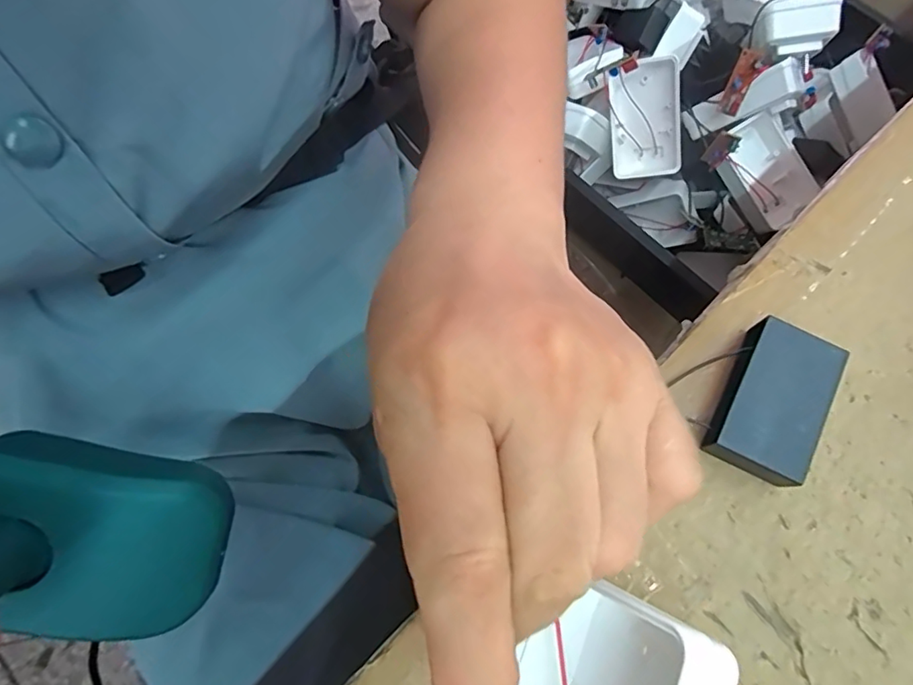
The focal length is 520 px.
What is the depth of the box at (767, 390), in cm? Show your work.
Endpoints: (806, 332), (748, 473)
Physical size ≈ 5.1 cm
Size in pixels = √((806 − 748)² + (473 − 332)²) = 152 px
Depth = focal length × physical size ÷ size in pixels = 520 × 5.1 ÷ 152 = 17.4 cm
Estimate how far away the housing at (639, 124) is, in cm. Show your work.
Endpoints: (641, 58), (648, 178)
Physical size ≈ 10.2 cm
Size in pixels = √((648 − 641)² + (178 − 58)²) = 120 px
Depth = focal length × physical size ÷ size in pixels = 520 × 10.2 ÷ 120 = 44.2 cm
